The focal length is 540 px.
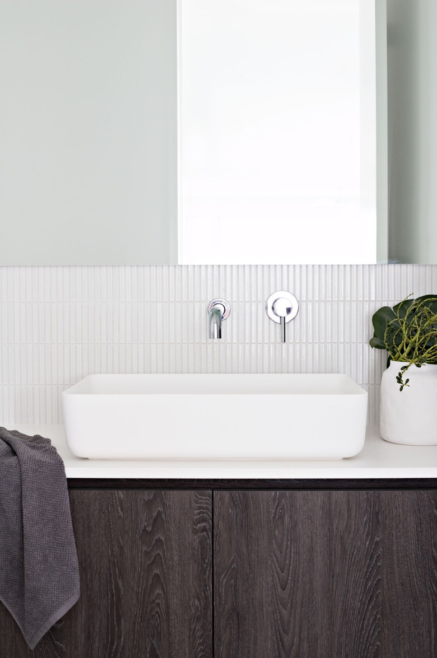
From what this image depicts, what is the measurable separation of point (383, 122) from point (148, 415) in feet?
3.33

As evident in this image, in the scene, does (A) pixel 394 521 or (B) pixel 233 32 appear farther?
(B) pixel 233 32

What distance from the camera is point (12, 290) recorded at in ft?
4.96

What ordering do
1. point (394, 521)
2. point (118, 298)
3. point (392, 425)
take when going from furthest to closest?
point (118, 298) → point (392, 425) → point (394, 521)

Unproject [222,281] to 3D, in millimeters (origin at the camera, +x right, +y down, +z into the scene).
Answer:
(10, -132, 1497)

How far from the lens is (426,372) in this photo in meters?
1.26

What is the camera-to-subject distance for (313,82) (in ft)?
4.79

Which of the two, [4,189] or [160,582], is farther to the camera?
[4,189]

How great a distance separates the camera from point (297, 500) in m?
1.07

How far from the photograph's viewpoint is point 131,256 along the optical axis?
1.49 m

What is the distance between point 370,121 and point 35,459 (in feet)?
3.95

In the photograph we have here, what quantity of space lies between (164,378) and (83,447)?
14.7 inches

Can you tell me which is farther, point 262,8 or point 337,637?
point 262,8

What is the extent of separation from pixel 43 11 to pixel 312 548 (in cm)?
152

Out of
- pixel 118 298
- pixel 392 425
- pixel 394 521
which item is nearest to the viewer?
pixel 394 521

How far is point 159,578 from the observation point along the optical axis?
109 cm

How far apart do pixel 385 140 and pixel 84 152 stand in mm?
826

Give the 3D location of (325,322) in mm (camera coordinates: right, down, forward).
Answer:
(301, -17, 1504)

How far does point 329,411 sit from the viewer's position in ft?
3.61

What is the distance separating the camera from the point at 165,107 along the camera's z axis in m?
1.47

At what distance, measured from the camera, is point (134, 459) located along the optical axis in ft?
3.79

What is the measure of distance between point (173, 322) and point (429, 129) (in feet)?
2.88

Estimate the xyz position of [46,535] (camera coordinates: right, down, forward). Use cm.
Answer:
(-33, 40, 103)
